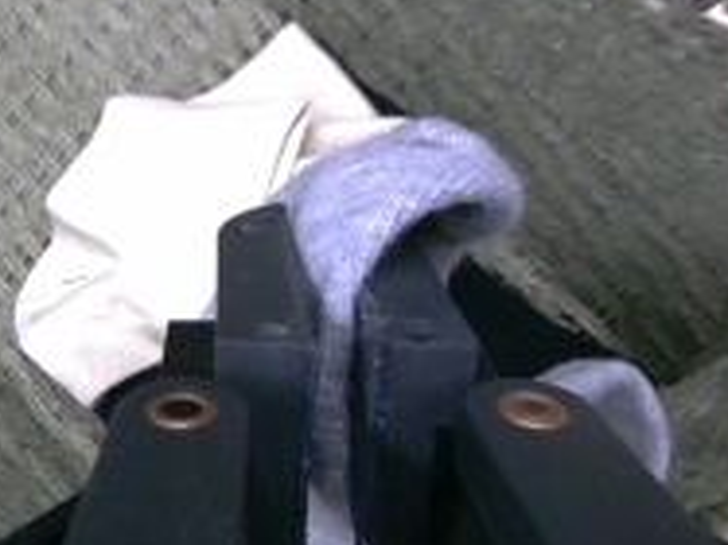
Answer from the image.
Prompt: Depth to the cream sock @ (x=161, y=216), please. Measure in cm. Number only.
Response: 27.2

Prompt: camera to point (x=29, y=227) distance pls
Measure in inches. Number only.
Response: 12.0

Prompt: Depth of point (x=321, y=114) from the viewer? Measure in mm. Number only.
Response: 295

